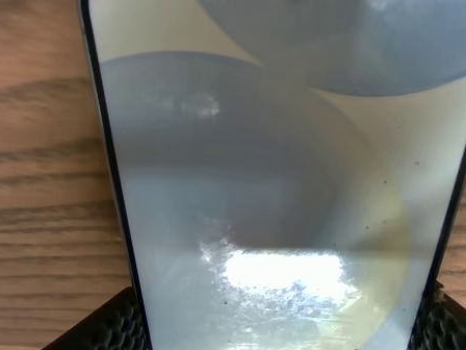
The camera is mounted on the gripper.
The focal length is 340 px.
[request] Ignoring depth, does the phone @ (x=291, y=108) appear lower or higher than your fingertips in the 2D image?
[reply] Higher.
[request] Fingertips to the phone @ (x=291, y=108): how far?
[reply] Roughly 5.8cm.
